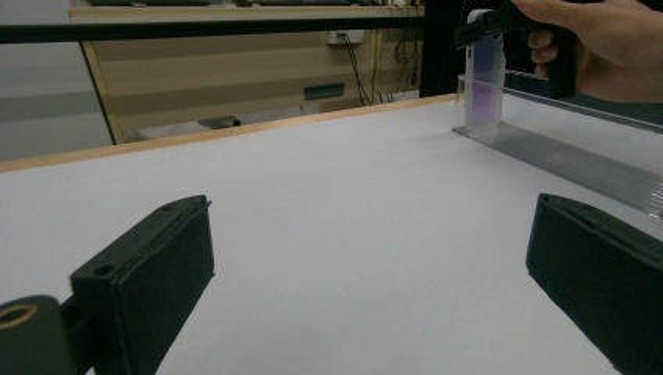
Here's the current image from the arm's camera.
So how much further back is the point at <19, 113> than the rack at <563, 157>, then?
771 mm.
So how much further back is the point at <58, 114> than the point at <579, 24>, then?
850 mm.
So how much further back is the case at <483, 77> than the point at <310, 307>, then?
243 mm.
